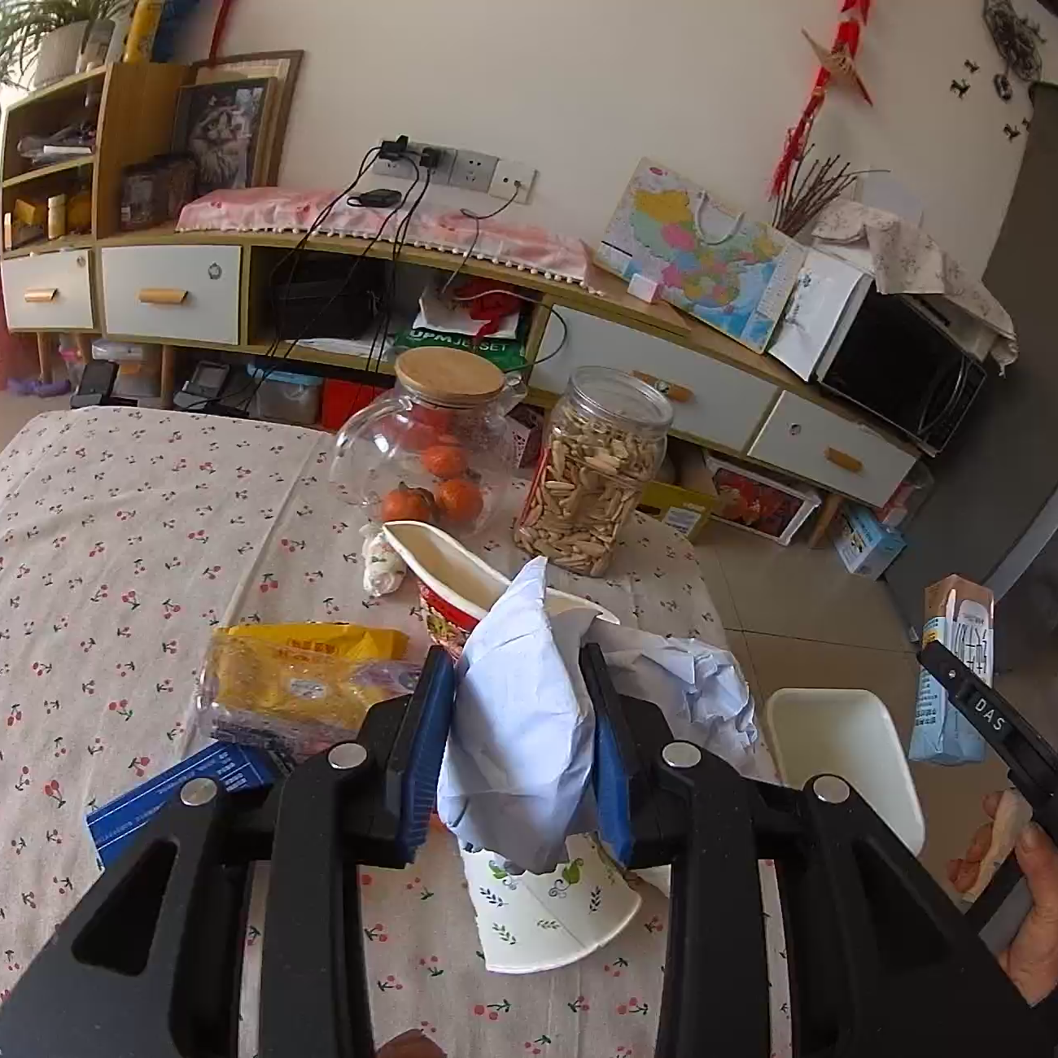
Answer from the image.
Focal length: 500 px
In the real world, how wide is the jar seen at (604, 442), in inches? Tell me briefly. The width of the jar seen at (604, 442) is 3.2 in.
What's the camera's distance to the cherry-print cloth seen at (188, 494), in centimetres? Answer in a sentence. Measured from the camera, the cherry-print cloth seen at (188, 494) is 36.1 cm away.
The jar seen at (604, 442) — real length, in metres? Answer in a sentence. From one end to the other, the jar seen at (604, 442) is roughly 0.164 m.
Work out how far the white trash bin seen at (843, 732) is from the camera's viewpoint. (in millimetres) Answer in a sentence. The white trash bin seen at (843, 732) has a depth from the camera of 506 mm.
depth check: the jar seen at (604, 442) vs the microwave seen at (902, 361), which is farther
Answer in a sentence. Out of the jar seen at (604, 442) and the microwave seen at (902, 361), the one further from the camera is the microwave.
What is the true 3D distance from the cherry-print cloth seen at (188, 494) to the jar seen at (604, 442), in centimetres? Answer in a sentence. In the real scene, the cherry-print cloth seen at (188, 494) and the jar seen at (604, 442) are separated by 34.3 cm, point to point.
